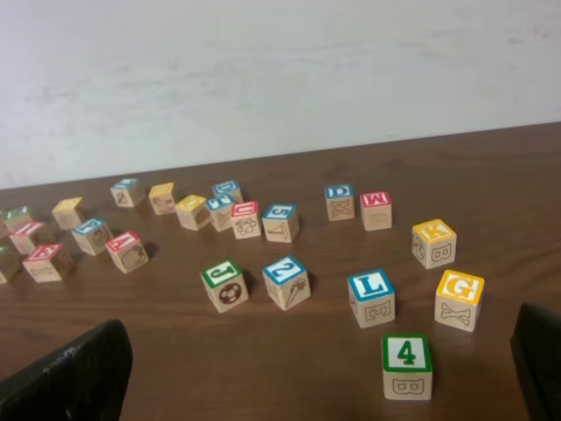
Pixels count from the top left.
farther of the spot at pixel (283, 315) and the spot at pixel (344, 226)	the spot at pixel (344, 226)
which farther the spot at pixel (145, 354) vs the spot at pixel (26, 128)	the spot at pixel (26, 128)
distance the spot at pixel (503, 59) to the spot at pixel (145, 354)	59.5 centimetres
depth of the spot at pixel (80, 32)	55.8 centimetres
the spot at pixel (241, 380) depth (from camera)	28.3 centimetres
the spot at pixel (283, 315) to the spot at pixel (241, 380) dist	6.6 centimetres
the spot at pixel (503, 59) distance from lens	53.0 centimetres
